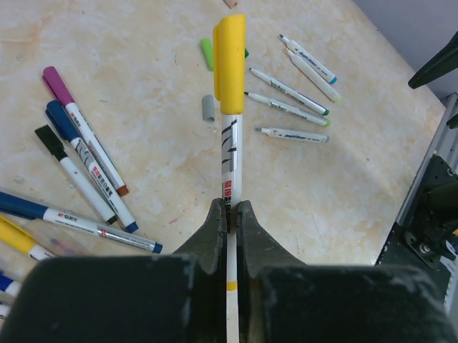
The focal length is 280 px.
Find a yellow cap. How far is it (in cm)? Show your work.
Position in the image: (230, 31)
Opposite edges: (227, 113), (230, 16)
Span in pixels = sqrt((230 - 227)^2 + (113 - 16)^2) = 97 px
True span ≈ 4.0 cm
Depth = focal length * true span / span in pixels = 280 * 4.0 / 97 = 11.5 cm
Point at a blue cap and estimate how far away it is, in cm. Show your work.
Position in the image: (56, 113)
Opposite edges: (49, 102), (72, 139)
Span in pixels = sqrt((72 - 49)^2 + (139 - 102)^2) = 44 px
True span ≈ 4.0 cm
Depth = focal length * true span / span in pixels = 280 * 4.0 / 44 = 25.5 cm
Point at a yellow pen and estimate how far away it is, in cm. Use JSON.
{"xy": [16, 237], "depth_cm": 21.2}
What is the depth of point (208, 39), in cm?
35.0
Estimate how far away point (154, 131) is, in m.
0.29
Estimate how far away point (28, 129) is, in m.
0.25
